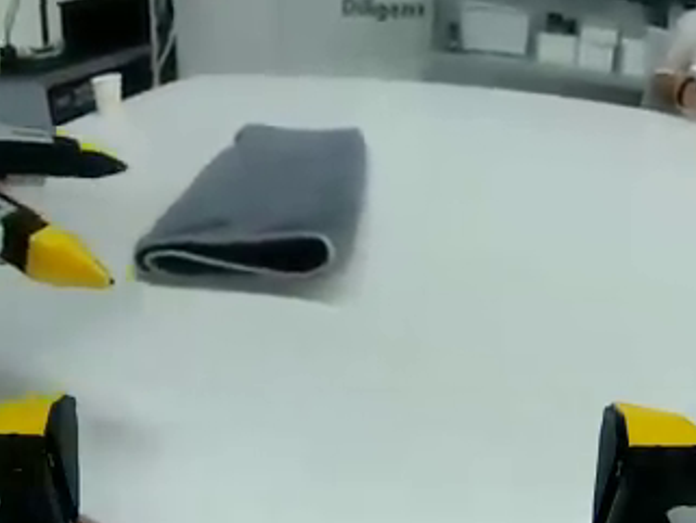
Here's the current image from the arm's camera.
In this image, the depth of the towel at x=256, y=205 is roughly 0.42m.
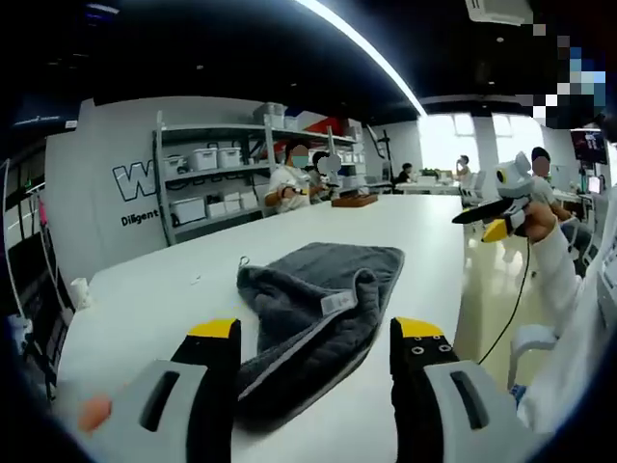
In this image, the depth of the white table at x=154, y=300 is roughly 0.39m.
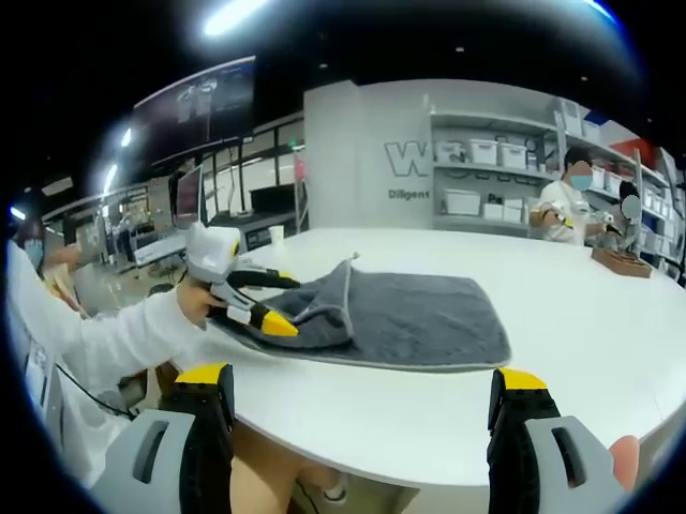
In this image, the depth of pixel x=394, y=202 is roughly 2.83m.
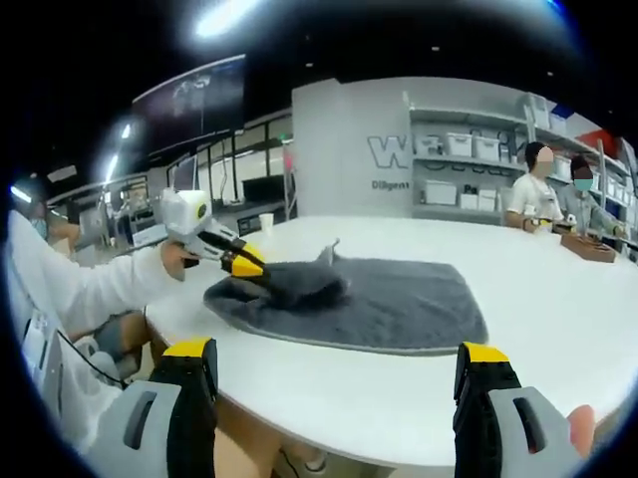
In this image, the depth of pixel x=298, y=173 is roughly 2.97m.
